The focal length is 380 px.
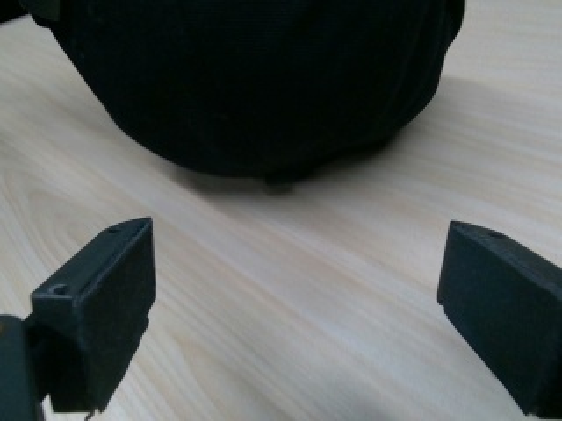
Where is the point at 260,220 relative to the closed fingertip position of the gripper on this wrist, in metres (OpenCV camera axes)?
(-0.013, -0.002, 0.083)

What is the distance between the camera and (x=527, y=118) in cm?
23.2

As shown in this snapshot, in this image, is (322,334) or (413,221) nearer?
(322,334)

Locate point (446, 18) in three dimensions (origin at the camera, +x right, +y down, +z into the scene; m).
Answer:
(0.077, -0.089, 0.181)

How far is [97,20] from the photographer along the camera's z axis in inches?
5.42

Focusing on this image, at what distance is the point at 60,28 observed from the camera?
147 mm

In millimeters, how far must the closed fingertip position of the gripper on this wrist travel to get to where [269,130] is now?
59

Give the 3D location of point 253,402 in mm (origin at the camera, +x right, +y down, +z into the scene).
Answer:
(-10, 67, 132)

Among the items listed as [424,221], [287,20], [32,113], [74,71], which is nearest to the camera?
[287,20]

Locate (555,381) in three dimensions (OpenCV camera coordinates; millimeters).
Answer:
(46, 29, 67)

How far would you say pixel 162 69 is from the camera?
0.461 feet

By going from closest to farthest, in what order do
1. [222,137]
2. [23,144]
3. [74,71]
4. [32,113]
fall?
[222,137], [23,144], [32,113], [74,71]

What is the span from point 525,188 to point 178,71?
170 mm

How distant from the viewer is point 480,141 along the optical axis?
0.22m

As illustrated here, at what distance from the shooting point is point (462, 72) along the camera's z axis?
0.28 metres

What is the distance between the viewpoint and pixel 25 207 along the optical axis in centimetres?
22.5

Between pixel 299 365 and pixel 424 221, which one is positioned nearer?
pixel 299 365

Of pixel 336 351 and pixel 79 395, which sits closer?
pixel 79 395

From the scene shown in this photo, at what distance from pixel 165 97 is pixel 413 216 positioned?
12.5 centimetres

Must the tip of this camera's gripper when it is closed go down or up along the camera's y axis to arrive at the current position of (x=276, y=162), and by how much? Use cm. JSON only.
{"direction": "up", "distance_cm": 2.9}

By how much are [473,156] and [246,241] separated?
0.432 ft

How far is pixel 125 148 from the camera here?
260 mm

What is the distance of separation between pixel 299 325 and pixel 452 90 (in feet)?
0.66

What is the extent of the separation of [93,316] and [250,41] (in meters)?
0.11

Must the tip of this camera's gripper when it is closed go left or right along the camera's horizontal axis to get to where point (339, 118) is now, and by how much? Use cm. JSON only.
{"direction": "right", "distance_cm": 2.3}

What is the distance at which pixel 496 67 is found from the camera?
0.28 metres

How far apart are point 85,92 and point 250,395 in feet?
1.03
